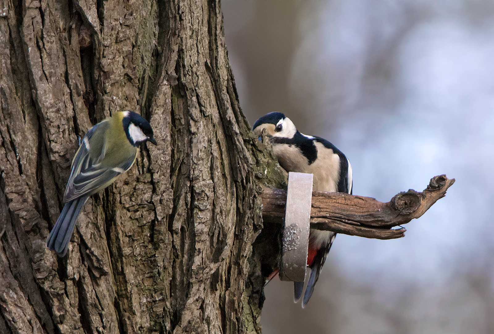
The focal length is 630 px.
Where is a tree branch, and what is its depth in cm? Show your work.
Location: (360, 210)
Opposite edges: (263, 215), (445, 194)
Apparent size = √((445 - 263)² + (215 - 194)²) = 183 px
Actual size ≈ 18.7 cm
Distance from the camera = focal length × actual size / apparent size = 630 × 18.7 / 183 = 64.4 cm
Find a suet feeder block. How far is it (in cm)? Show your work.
Location: (296, 227)
Opposite edges: (291, 280), (301, 173)
Apparent size = √((301 - 291)² + (280 - 173)²) = 107 px
Actual size ≈ 10.9 cm
Distance from the camera = focal length × actual size / apparent size = 630 × 10.9 / 107 = 64.2 cm
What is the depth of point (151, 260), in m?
0.602
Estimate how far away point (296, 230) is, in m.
0.632
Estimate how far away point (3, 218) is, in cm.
56.7
